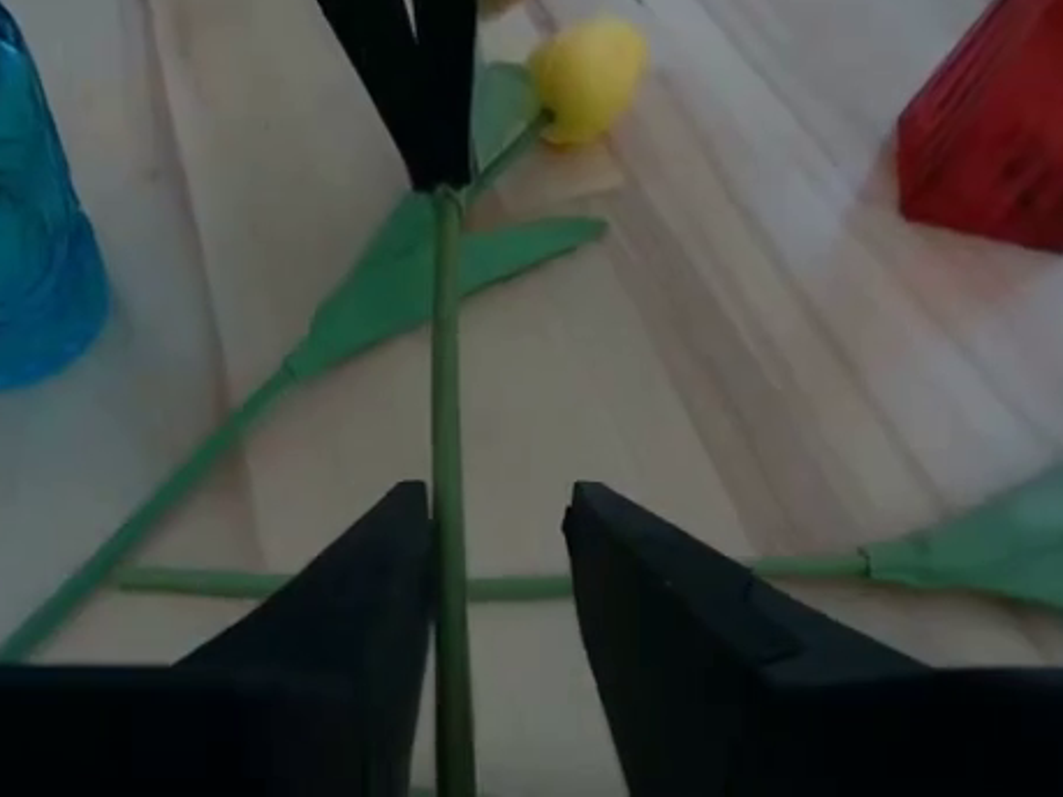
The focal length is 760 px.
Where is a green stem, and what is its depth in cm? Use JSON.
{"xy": [49, 615], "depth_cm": 16.8}
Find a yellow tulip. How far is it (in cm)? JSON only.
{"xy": [584, 66], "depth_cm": 23.1}
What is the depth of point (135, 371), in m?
0.20
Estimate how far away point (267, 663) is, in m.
0.06
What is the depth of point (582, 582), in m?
0.10
